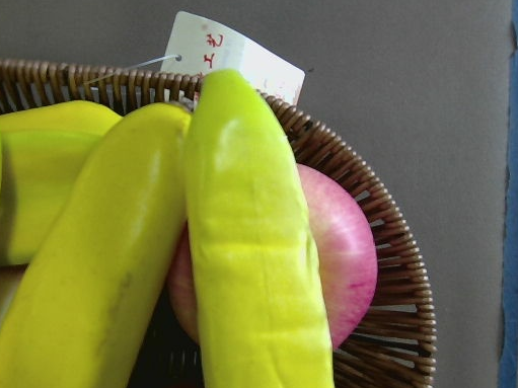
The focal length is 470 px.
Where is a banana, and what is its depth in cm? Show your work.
Position in the image: (69, 340)
Endpoints: (24, 274), (149, 317)
Apparent size = √((149 - 24)² + (317 - 274)²) = 132 px
Physical size ≈ 3.9 cm
Depth = focal length · physical size / apparent size = 470 · 3.9 / 132 = 13.9 cm
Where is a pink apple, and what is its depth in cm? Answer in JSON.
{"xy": [340, 224], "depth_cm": 16.1}
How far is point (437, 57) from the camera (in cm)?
24.4
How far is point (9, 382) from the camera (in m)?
0.130
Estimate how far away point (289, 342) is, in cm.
11.1
